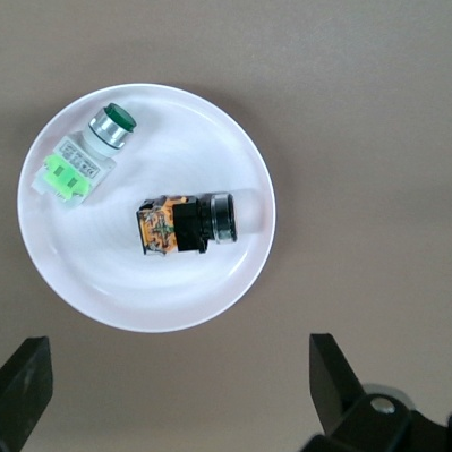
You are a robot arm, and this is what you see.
What distance is the plate @ (187, 147) from the robot's fingertips (cm)? Digits only.
Answer:
17.2
